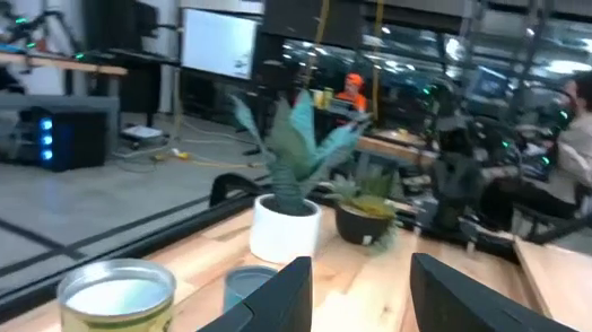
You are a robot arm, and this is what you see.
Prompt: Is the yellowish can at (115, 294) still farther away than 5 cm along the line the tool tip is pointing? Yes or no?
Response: Yes

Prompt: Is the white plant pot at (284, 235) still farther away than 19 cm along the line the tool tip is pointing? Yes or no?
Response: Yes

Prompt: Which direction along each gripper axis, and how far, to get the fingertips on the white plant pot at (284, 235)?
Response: 7.0 cm to the left, 15.3 cm down, 36.4 cm forward

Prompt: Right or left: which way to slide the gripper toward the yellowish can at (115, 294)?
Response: Left

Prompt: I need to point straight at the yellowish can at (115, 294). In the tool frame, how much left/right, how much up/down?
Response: 14.6 cm to the left, 7.7 cm down

